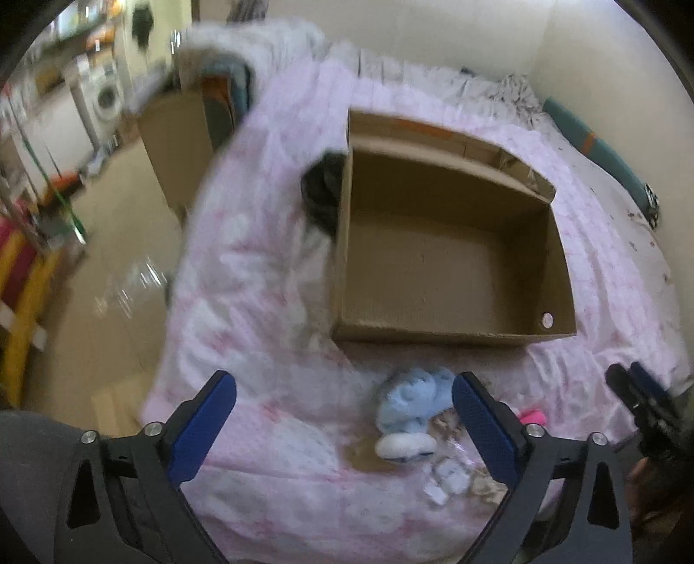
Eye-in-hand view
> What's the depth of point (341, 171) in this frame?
33.5 centimeters
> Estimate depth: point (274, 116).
42.4 centimeters
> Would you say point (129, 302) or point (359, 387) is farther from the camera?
Point (129, 302)
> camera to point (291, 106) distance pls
45.5 centimeters
